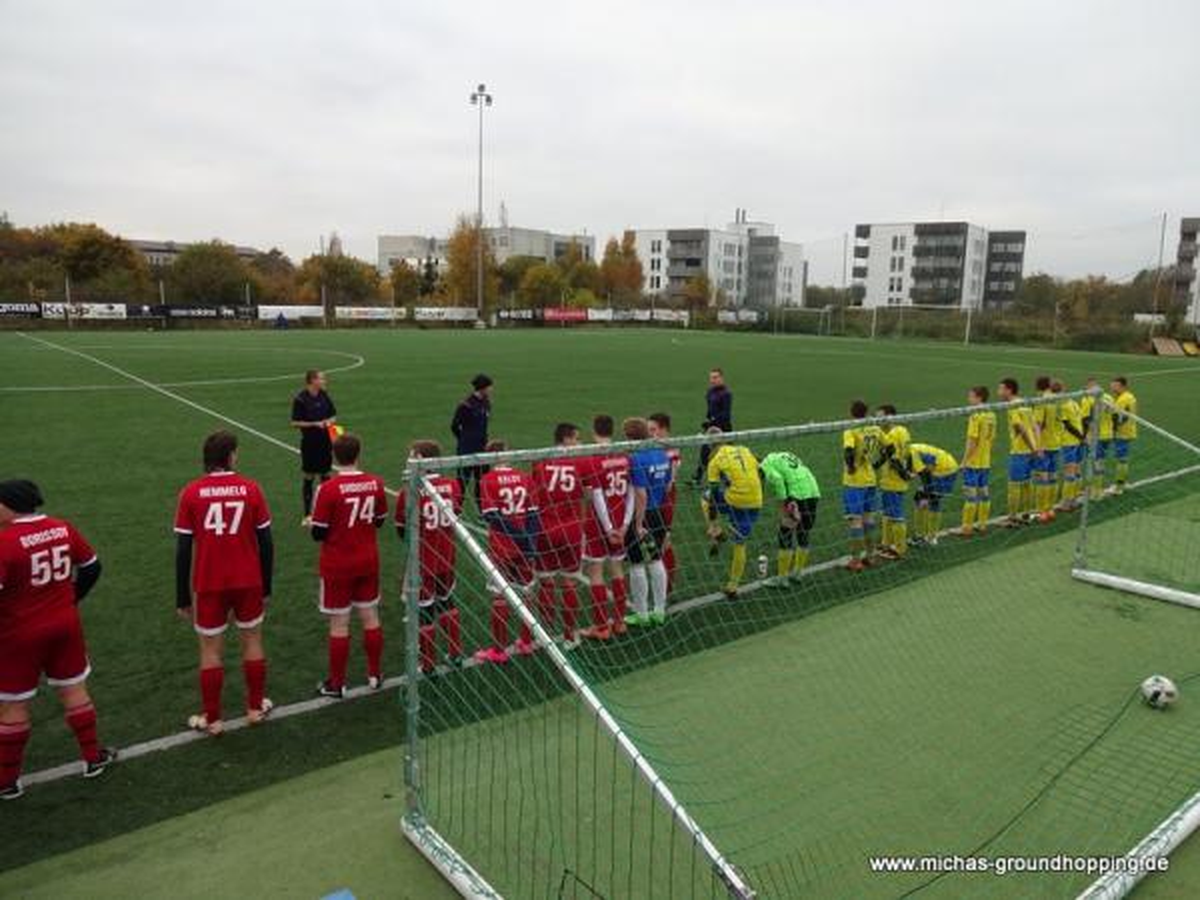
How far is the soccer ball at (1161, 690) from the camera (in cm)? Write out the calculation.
Opposite edges: (1140, 690), (1178, 690)
Physical size ~ 27.9 cm
Size in pixels = 1178 - 1140 = 38 px
Focal length ~ 810 px
Distance from the camera = focal length * physical size / size in pixels = 810 * 27.9 / 38 = 594.7 cm
